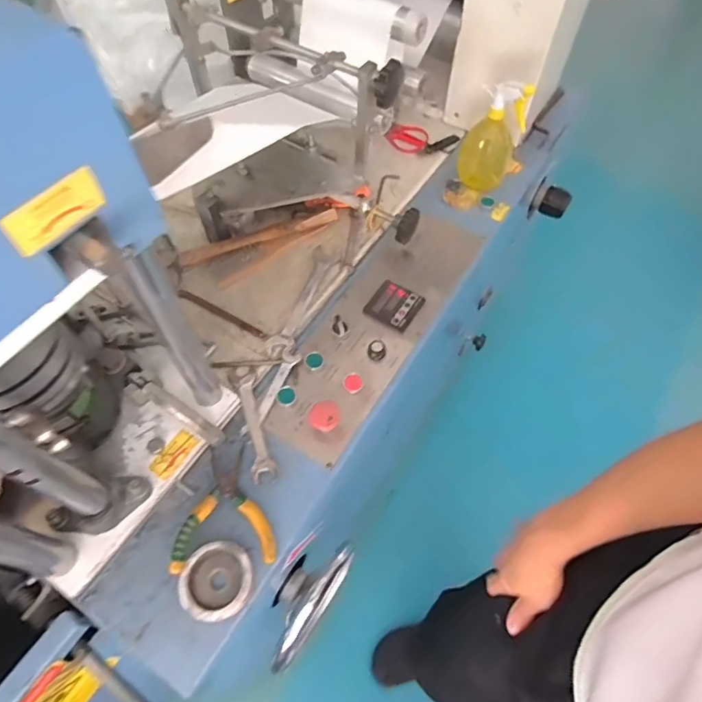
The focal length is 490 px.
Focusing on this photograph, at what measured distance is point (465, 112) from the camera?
3.178 ft

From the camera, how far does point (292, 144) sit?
0.82 m

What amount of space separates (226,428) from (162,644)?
244 mm

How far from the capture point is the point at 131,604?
1.809ft

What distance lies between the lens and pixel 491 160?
86.4cm

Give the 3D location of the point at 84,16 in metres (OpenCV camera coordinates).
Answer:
(-1.014, -1.274, 1.839)

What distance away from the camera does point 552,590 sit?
506 millimetres

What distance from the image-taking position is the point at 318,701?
1.11 m

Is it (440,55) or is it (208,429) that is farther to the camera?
(440,55)

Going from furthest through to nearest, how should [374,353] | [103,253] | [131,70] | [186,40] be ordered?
[131,70], [186,40], [374,353], [103,253]

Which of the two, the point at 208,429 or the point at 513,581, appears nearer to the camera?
the point at 513,581

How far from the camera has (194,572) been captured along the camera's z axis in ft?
1.84

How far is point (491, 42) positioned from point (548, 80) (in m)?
0.30

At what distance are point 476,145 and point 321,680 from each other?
1.16 metres

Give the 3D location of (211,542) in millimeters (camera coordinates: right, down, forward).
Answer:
(-161, 221, 583)

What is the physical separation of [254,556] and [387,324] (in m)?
0.36

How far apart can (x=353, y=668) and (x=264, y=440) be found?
77.5 centimetres

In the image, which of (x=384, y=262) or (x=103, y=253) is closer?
(x=103, y=253)

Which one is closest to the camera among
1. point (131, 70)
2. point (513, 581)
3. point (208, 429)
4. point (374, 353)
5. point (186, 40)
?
point (513, 581)

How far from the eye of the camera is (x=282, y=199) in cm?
77.7

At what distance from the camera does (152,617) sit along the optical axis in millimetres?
556

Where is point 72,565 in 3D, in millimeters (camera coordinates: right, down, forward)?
(-310, 237, 565)

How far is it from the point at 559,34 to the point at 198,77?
76.2 centimetres
